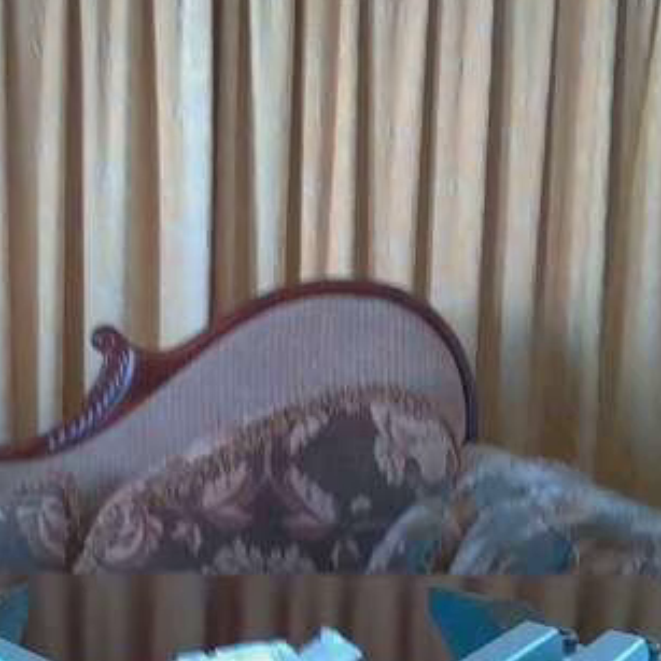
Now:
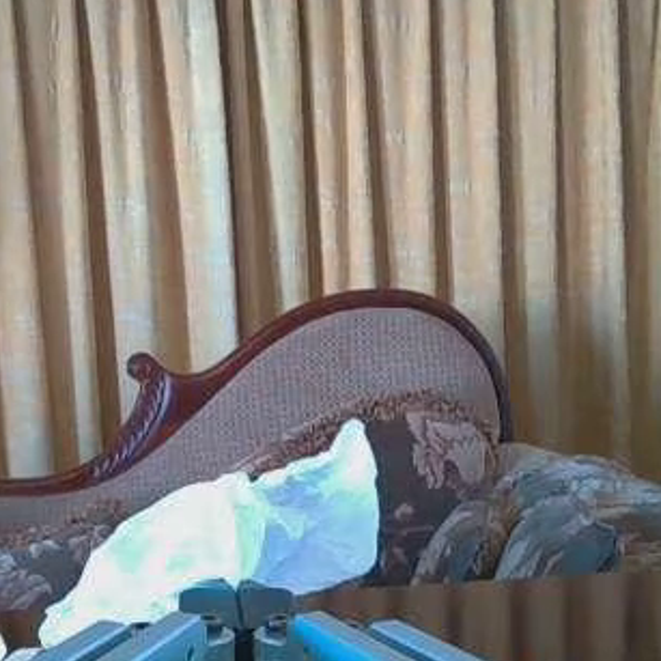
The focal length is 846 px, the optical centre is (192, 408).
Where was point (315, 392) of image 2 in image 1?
[281, 378]
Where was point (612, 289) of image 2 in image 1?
[589, 298]
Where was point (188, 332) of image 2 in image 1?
[158, 309]
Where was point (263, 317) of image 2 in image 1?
[236, 300]
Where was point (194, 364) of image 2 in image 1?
[162, 342]
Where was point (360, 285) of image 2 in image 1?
[337, 274]
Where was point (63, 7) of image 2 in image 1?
out of view
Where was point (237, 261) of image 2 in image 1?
[214, 241]
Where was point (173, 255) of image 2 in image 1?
[149, 229]
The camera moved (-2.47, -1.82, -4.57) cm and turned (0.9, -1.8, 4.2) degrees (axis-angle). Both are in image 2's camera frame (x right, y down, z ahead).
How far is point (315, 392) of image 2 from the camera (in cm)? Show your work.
Match in image 1: (281, 378)
Lens distortion: small
With the camera's turn undone = (281, 378) rotated by (-0.9, 1.8, -4.2) degrees = (306, 384)
Shift in x = 306 - 315 = -9 px, too small to triangulate
Estimated depth ~ 180.4 cm
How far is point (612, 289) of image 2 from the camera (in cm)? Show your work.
Match in image 1: (589, 298)
Lens distortion: small
With the camera's turn undone = (589, 298) rotated by (-0.9, 1.8, -4.2) degrees = (612, 280)
Shift in y = 280 - 289 = -9 px, too small to triangulate
Estimated depth ~ 241.3 cm
